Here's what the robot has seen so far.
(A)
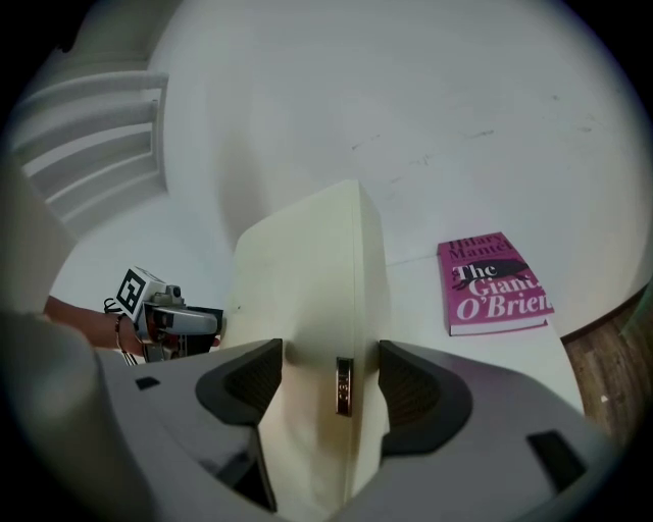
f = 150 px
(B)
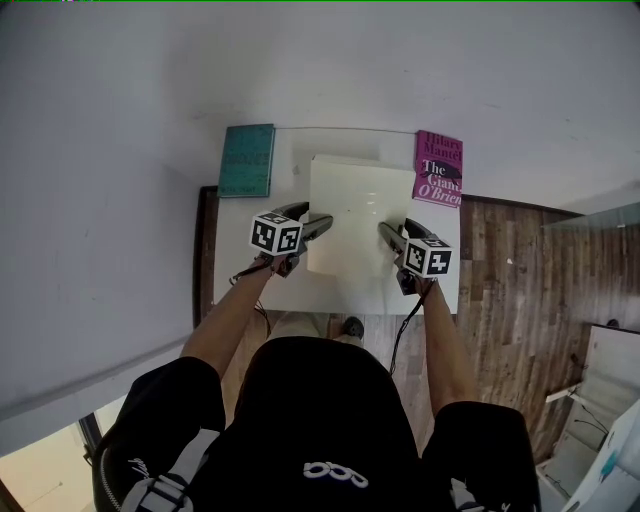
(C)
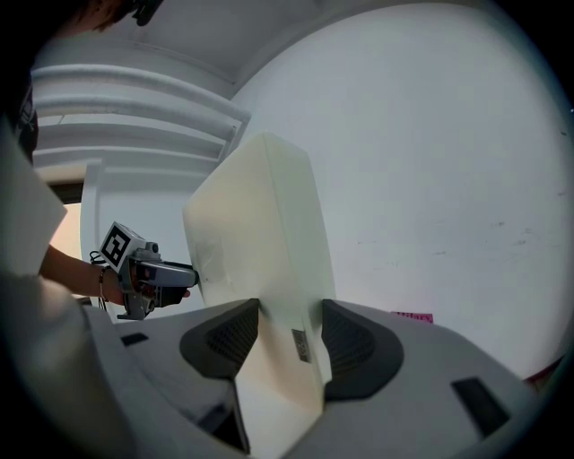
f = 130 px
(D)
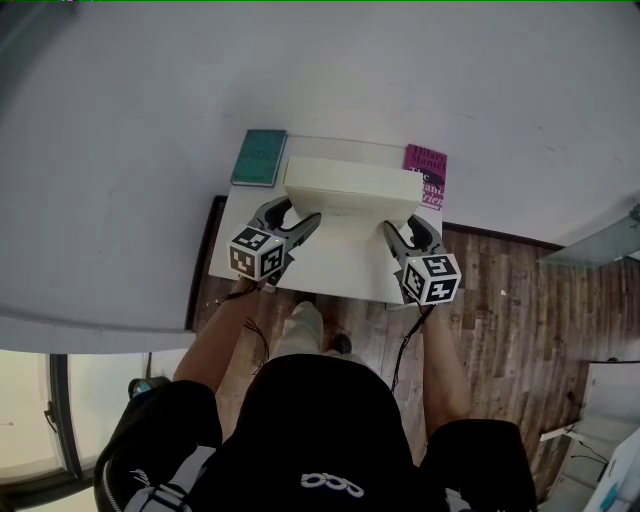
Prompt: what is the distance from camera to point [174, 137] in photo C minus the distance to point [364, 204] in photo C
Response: About 28.5 centimeters.

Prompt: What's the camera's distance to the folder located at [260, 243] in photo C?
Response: Depth: 8.9 centimeters.

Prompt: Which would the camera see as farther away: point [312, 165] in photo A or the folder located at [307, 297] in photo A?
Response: Farther: point [312, 165] in photo A

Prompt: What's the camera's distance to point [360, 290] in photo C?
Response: It's about 48.3 centimeters away.

